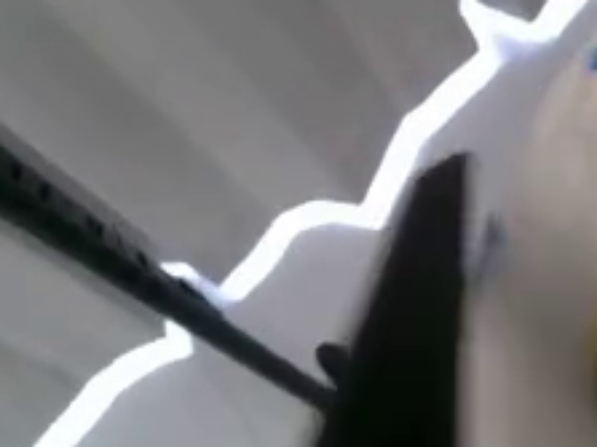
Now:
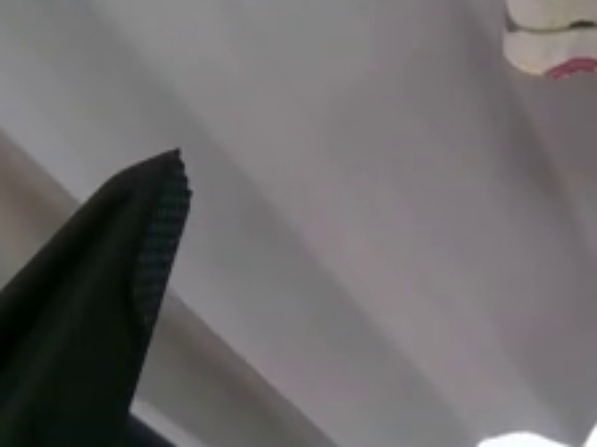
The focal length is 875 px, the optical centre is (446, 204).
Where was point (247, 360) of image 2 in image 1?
[28, 147]
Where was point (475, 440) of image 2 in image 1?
[272, 213]
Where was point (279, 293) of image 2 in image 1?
[47, 77]
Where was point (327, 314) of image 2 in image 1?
[101, 97]
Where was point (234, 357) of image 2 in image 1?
[14, 146]
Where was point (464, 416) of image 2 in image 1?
[257, 193]
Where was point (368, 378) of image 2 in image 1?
[155, 162]
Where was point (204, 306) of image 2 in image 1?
out of view
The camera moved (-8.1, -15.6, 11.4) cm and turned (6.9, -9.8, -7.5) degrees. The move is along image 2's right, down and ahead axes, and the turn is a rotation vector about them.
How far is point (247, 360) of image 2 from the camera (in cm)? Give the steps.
Same point in image 1: (28, 147)
Lens distortion: small
With the camera's turn undone = (28, 147) rotated by (-6.9, 9.8, 7.5) degrees = (204, 212)
Disparity in y = 212 - 360 = -148 px
Pixels from centre = 212 - 204 = 8 px
Depth = (focal length * move down - pixels from centre * move ahead) / disparity = (875 * (-15.6) - 8 * 11.4) / (-148) = (-13650 - 91.2) / (-148) = -13741.2 / (-148) = 92.8 cm
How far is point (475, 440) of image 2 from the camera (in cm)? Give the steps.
Same point in image 1: (272, 213)
Lens distortion: small
With the camera's turn undone = (272, 213) rotated by (-6.9, 9.8, 7.5) degrees = (416, 305)
Disparity in y = 305 - 440 = -135 px
Pixels from centre = 305 - 204 = 101 px
Depth = (focal length * move down - pixels from centre * move ahead) / disparity = (875 * (-15.6) - 101 * 11.4) / (-135) = (-13650 - 1151.4) / (-135) = -14801.4 / (-135) = 109.6 cm
